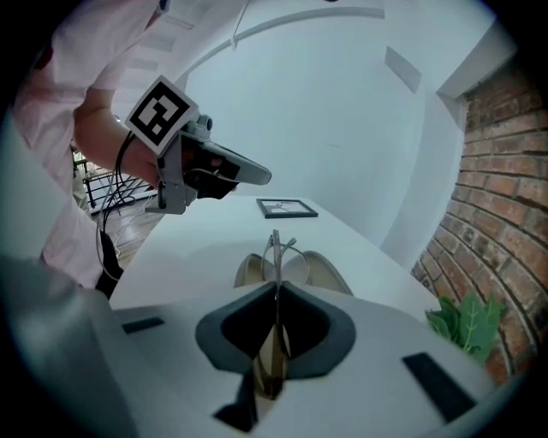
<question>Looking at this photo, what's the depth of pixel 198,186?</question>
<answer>roughly 0.167 m</answer>
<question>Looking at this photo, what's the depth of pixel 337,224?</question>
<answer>roughly 0.431 m</answer>
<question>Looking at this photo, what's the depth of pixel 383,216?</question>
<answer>roughly 0.542 m</answer>
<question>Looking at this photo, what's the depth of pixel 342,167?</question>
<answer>roughly 0.612 m</answer>
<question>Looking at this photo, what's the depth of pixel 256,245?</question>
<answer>roughly 0.279 m</answer>
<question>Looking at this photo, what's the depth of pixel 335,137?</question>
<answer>roughly 0.579 m</answer>
